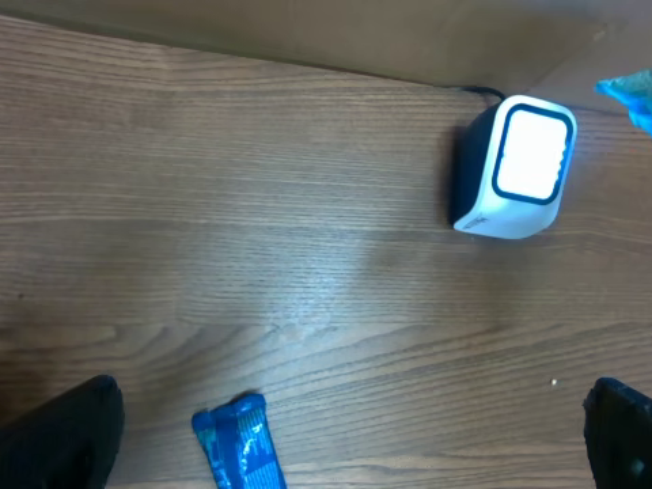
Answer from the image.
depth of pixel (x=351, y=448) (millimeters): 395
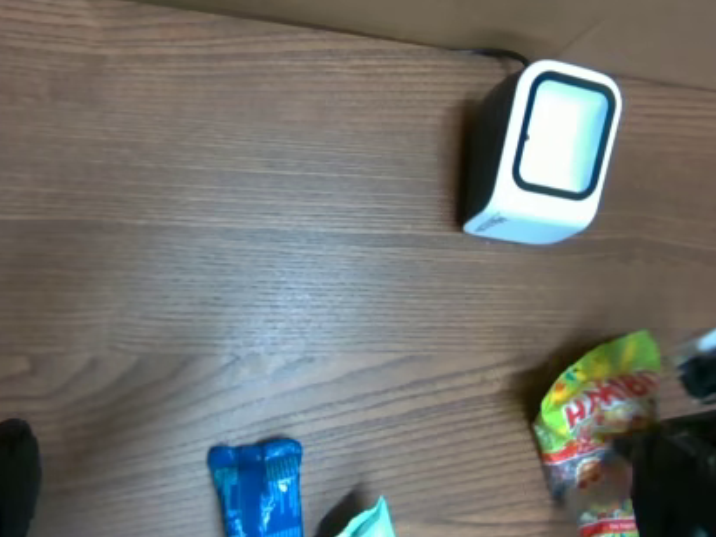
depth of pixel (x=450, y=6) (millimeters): 430
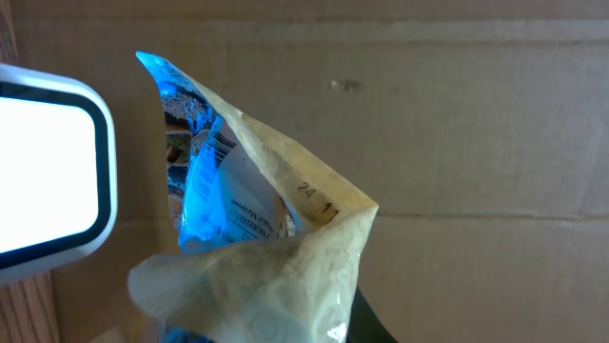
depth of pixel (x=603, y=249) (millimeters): 241
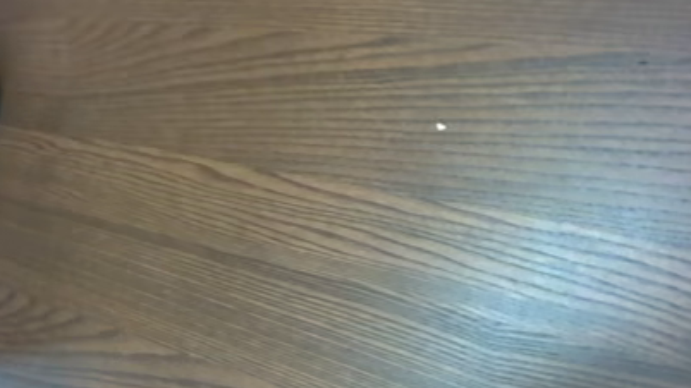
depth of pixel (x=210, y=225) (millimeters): 470
